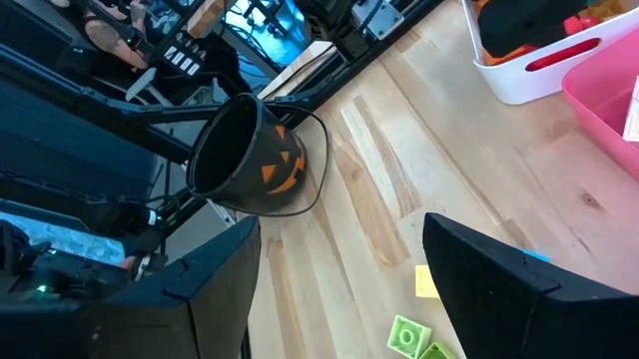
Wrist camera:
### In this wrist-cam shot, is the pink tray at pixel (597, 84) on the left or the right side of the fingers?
right

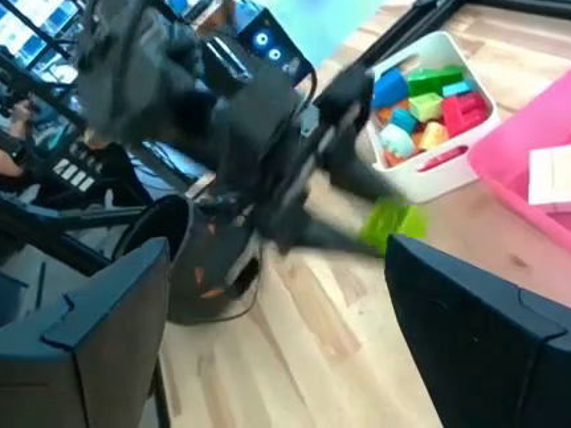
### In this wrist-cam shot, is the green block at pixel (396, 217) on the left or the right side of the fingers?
right

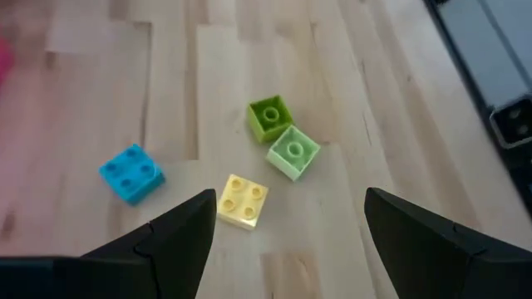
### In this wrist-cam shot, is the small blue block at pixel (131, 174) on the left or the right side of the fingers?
left

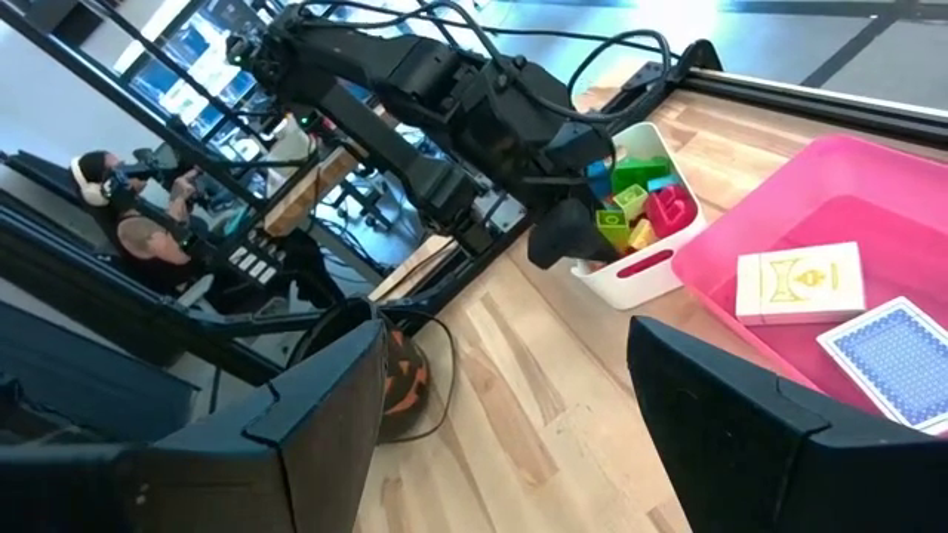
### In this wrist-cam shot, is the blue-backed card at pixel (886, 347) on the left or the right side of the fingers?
right

